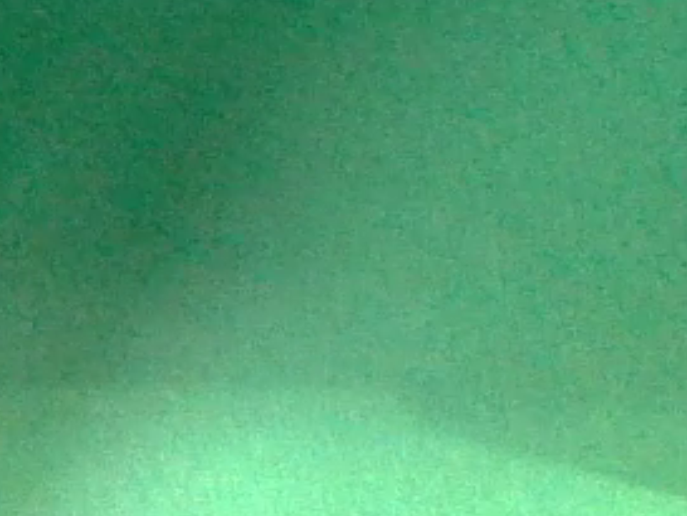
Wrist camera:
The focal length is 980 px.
distance camera pixel (522, 396)
Tell me briefly. Answer: 9.2 centimeters.
distance camera pixel (335, 313)
Tell me briefly. Answer: 8.7 centimeters.
distance camera pixel (585, 270)
Tell me briefly. Answer: 8.6 centimeters.
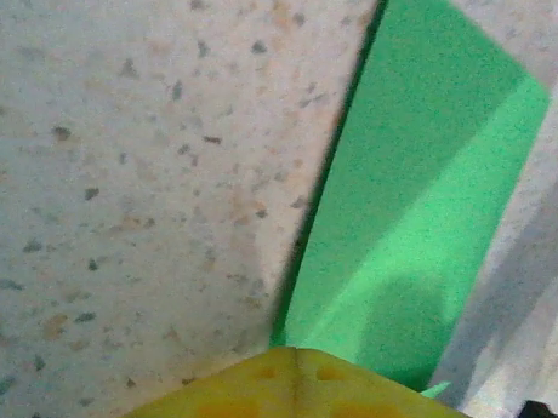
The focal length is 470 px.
distance camera pixel (274, 115)
Tell me briefly. Answer: 7.6 centimeters.
distance camera pixel (334, 273)
Tell me briefly. Answer: 10.1 centimeters.
distance camera pixel (64, 342)
Tell me briefly. Answer: 6.5 centimeters.
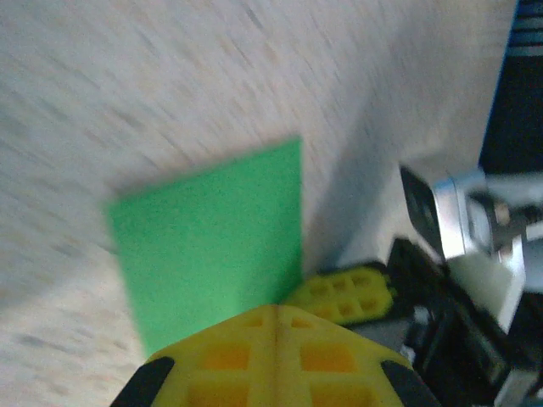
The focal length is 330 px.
distance camera pixel (23, 236)
Tell me briefly. Answer: 8.2 centimeters.
distance camera pixel (281, 271)
Tell me briefly. Answer: 17.5 centimeters.
distance camera pixel (466, 184)
Tell me briefly. Answer: 13.6 centimeters.
